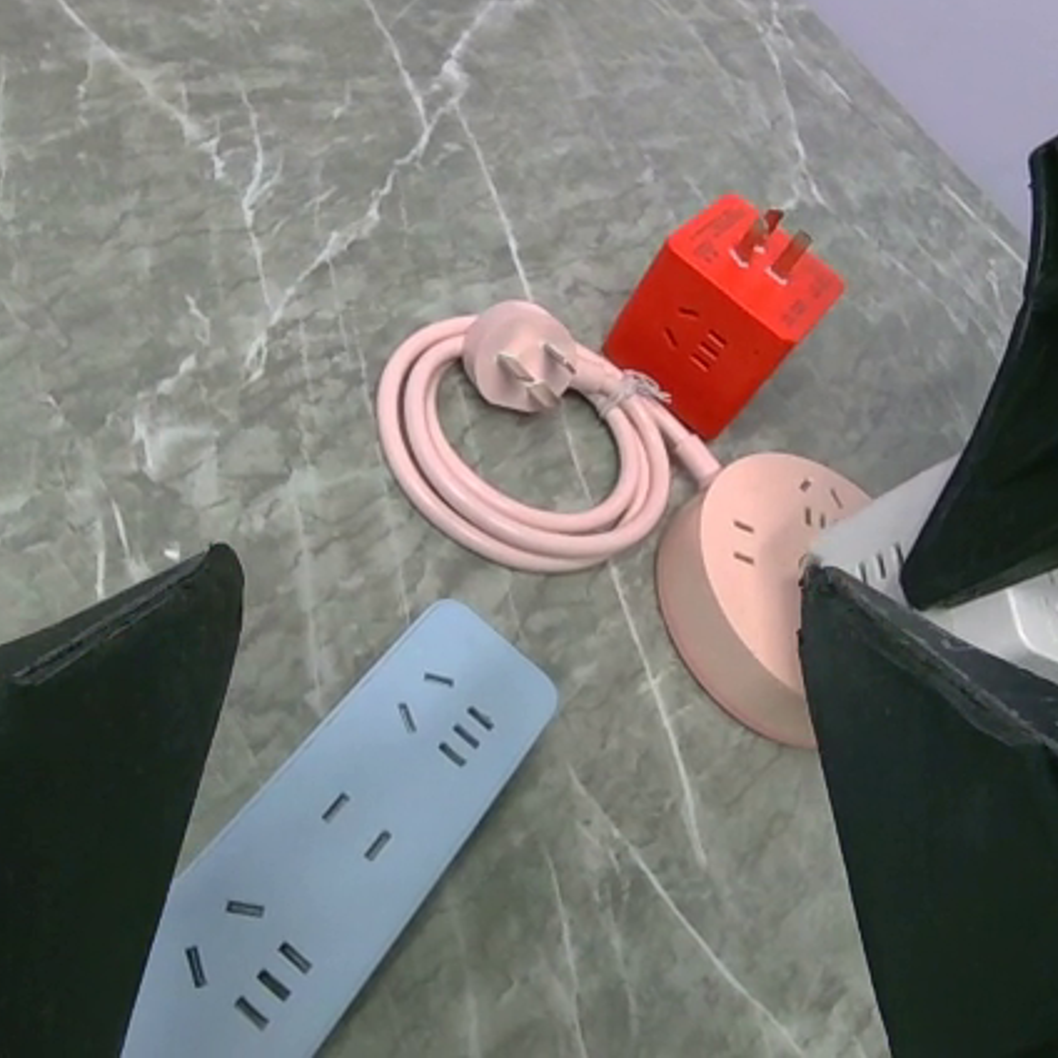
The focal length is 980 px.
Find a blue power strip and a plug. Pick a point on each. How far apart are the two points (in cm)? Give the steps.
Blue power strip: at (348, 859), depth ≈ 21.3 cm
Plug: at (722, 318), depth ≈ 34.7 cm
Gap across the image ≈ 17.4 cm
Depth gap = 34.7 - 21.3 = 13.4 cm
Distance = √(gap across the image² + depth gap²) = √(17.4² + 13.4²) = 22.0 cm
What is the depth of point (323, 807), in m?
0.22
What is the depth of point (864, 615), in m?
0.12
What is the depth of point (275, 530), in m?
0.28
